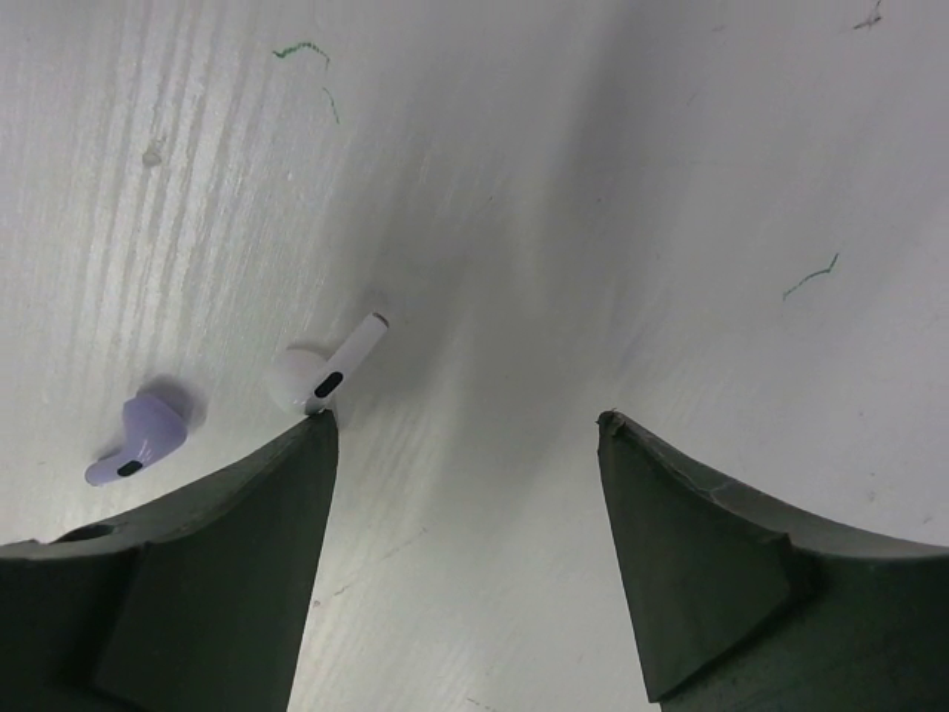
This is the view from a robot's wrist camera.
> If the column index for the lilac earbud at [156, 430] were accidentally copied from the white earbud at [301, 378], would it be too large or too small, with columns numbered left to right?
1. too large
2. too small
1. too large
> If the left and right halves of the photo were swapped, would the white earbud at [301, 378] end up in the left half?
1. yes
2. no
2. no
